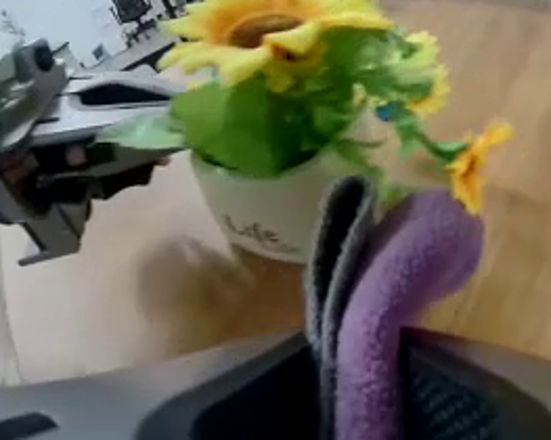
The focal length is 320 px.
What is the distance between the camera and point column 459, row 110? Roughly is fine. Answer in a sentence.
The z-distance from the camera to point column 459, row 110 is 10 in.
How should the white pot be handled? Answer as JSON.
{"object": "white pot", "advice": "Grip it gently by the sides and keep it upright"}
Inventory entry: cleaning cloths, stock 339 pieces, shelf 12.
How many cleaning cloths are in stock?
339 pieces
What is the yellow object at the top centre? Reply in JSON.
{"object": "sunflower"}
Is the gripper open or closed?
Closed on some cloth
